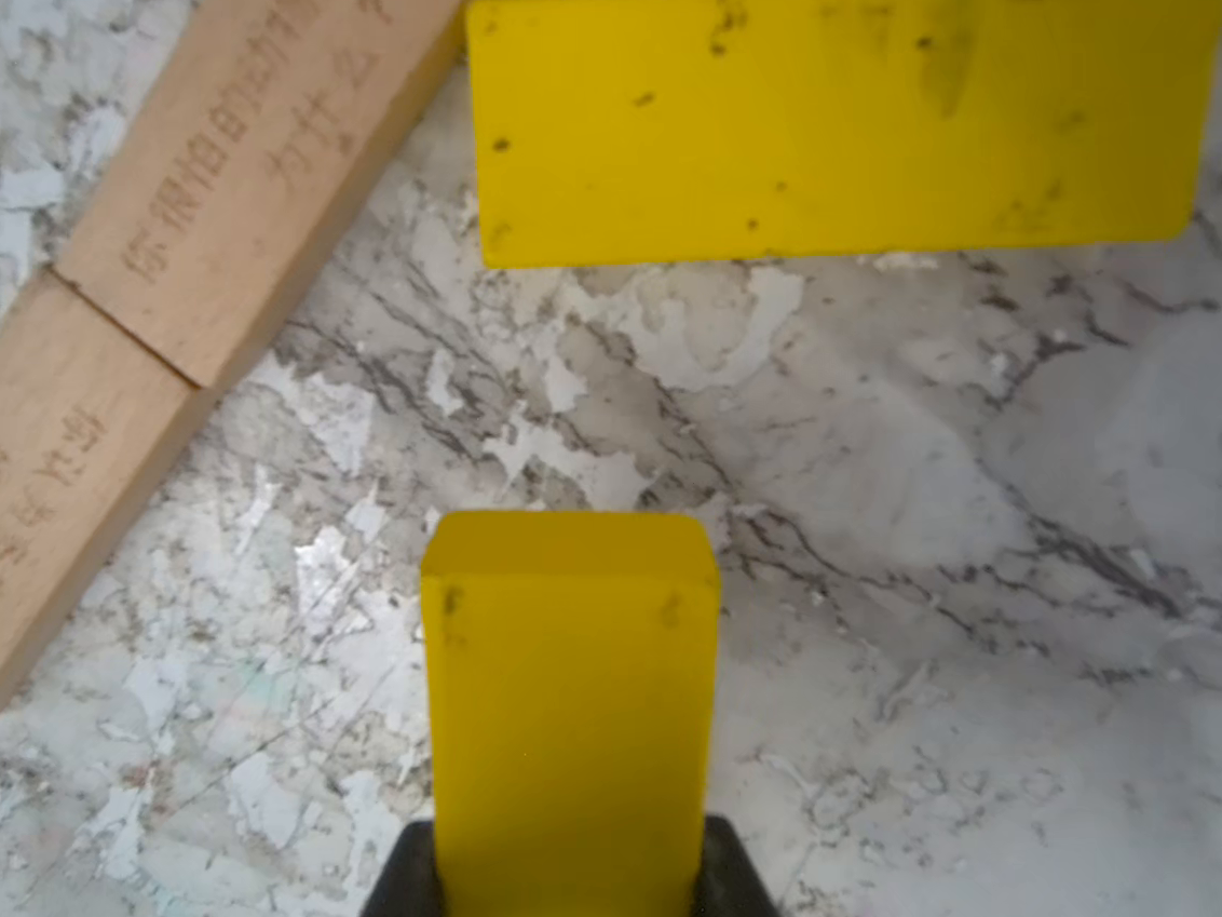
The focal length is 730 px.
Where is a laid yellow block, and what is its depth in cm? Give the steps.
Position in the image: (839, 115)
Edge pixels: (476, 134), (1209, 102)
Apparent span = sqrt((1209 - 476)^2 + (134 - 102)^2) = 734 px
True span: about 9.1 cm
Distance from the camera = focal length * true span / apparent span = 730 * 9.1 / 734 = 9.1 cm
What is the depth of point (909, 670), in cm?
12.4
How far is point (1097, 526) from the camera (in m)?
0.118
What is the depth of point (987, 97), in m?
0.091
